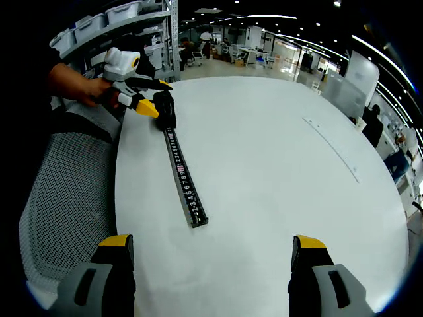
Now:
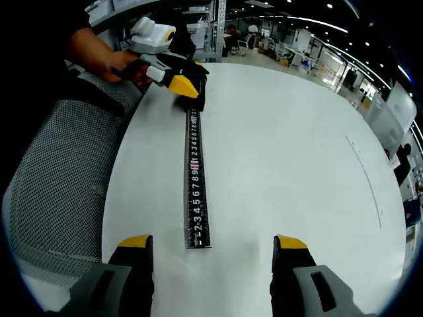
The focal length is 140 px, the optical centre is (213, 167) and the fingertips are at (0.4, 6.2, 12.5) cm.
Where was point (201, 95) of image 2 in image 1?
[172, 115]
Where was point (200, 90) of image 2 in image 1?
[171, 111]
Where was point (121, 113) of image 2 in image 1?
[109, 139]
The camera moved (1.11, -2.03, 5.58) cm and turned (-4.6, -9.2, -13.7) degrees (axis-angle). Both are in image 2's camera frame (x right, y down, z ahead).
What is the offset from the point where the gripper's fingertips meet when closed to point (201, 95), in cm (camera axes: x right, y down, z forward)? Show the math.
Match in image 1: (172, 115)
Lens distortion: small
With the camera's turn undone = (172, 115) rotated by (4.6, 9.2, 13.7) degrees = (209, 98)
Disparity in x = 209 − 201 = 8 px, too small to triangulate
Depth ≈ 23.7 cm
Right of the camera ≈ -2.1 cm
Down from the camera ≈ -13.6 cm
From the fingertips = (right, down, depth) − fingertips = (-2.1, -13.6, 23.7) − (0.4, 6.2, 12.5) = (-2.5, -19.8, 11.2) cm
Between the fingers? no
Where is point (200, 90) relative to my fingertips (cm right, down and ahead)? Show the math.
Match in image 1: (171, 111)
Lens distortion: too large to triangulate
Depth ≈ 23.3 cm
Right of the camera ≈ -2.3 cm
Down from the camera ≈ -14.6 cm
From the fingertips = (right, down, depth) − fingertips = (-2.3, -14.6, 23.3) − (0.4, 6.2, 12.5) = (-2.7, -20.8, 10.8) cm
Between the fingers? no
